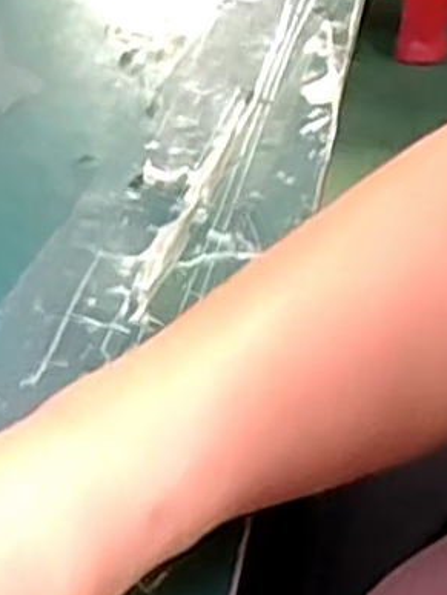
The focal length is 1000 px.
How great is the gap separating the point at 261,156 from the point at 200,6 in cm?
8.6

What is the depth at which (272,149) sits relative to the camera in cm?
38.3

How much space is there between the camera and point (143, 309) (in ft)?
1.08

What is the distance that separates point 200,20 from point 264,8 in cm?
3.0

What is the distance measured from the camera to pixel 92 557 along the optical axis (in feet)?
0.70

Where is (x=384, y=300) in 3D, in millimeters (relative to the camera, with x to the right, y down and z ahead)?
(41, 1, 263)

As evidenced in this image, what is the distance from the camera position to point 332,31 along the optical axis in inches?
16.79

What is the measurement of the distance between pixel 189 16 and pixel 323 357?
0.22 m

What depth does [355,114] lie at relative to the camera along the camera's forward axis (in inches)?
62.89

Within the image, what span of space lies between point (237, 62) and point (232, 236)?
3.53 inches

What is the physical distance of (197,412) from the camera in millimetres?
227

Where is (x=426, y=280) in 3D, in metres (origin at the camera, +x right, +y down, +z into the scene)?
(0.052, -0.004, 0.268)

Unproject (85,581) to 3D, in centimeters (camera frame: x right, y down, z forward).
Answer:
(-3.0, 6.2, 21.4)

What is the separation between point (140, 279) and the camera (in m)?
0.34

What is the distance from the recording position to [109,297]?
33.3 centimetres

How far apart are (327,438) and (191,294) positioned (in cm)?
10.3

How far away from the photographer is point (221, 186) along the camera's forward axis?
1.214 feet
